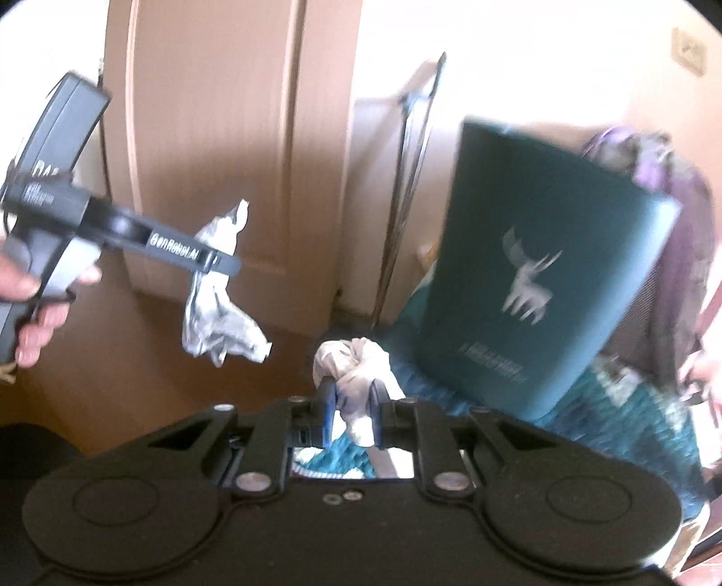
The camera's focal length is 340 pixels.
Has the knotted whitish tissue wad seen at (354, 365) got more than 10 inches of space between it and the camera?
no
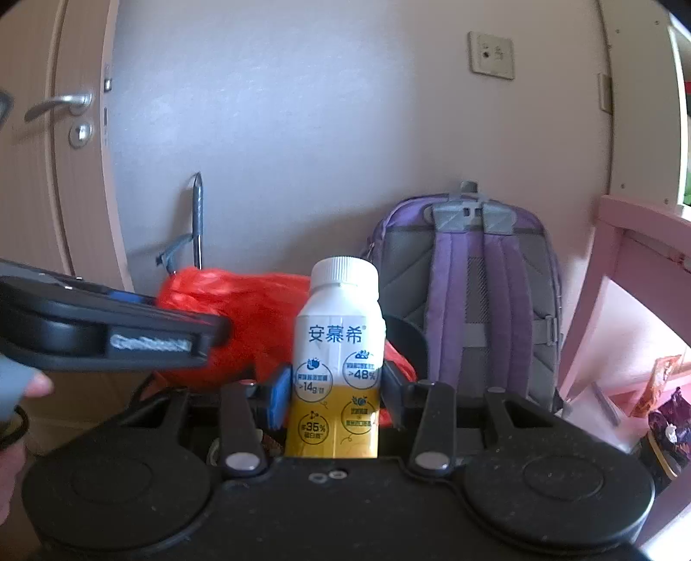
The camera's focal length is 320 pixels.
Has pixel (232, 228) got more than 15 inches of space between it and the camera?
yes
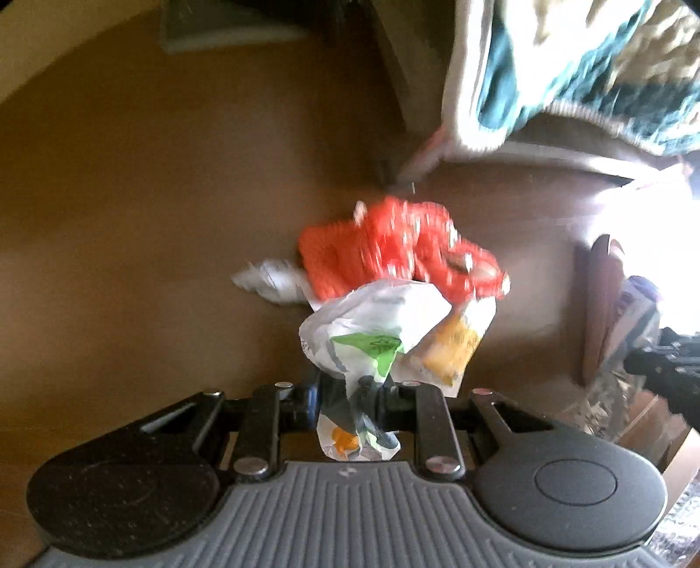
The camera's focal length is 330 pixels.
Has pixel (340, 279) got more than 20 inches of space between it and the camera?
no
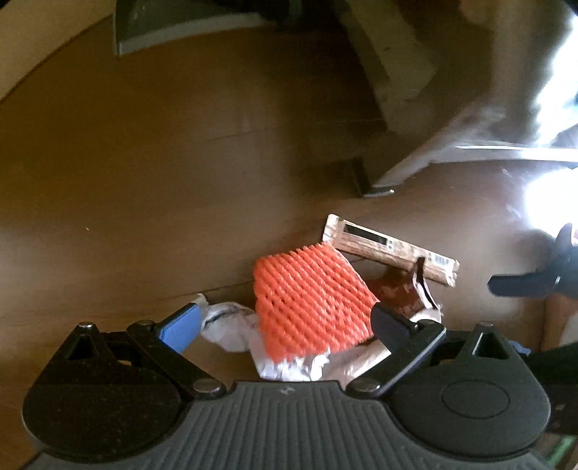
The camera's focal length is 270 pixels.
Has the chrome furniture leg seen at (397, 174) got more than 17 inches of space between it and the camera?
no
